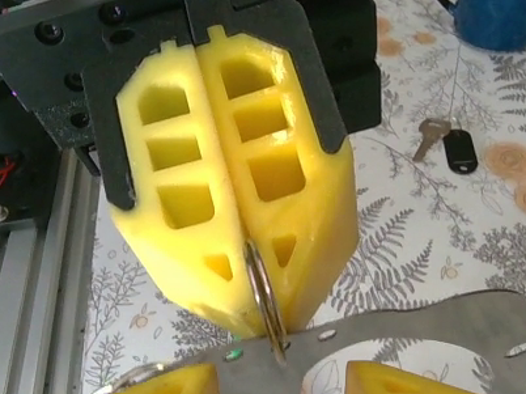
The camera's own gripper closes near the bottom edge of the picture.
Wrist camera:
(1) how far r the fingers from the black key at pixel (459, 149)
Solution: about 13.6 inches
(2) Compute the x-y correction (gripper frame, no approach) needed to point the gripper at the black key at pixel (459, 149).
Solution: right 5.7 inches, down 2.6 inches
